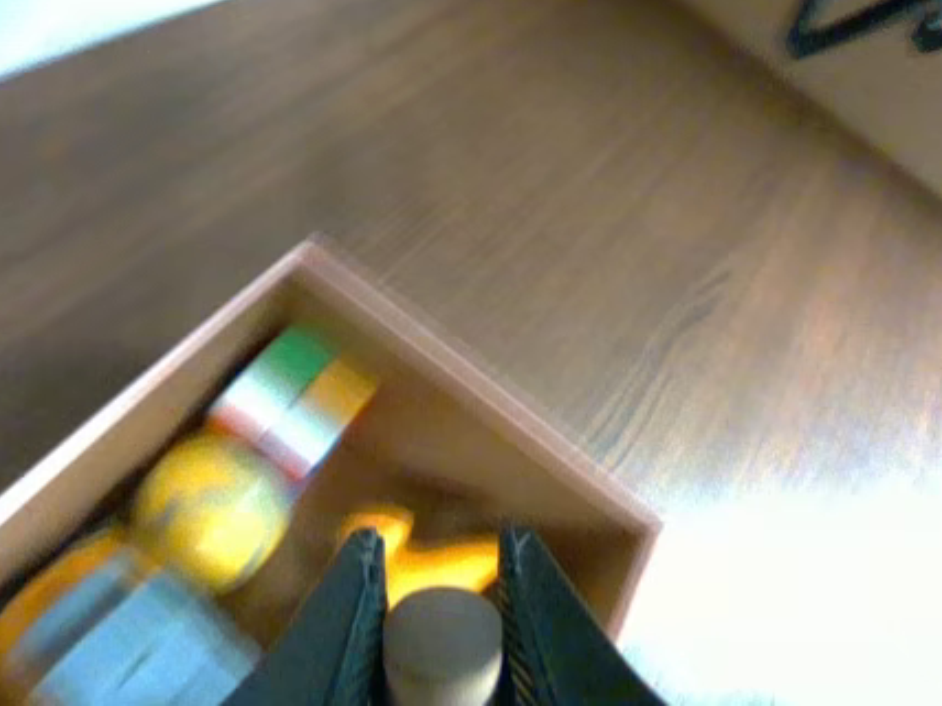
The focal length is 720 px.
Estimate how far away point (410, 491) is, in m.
0.36
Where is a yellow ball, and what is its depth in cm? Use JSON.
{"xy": [214, 493], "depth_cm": 26.8}
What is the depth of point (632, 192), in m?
0.57
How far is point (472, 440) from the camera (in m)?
0.31
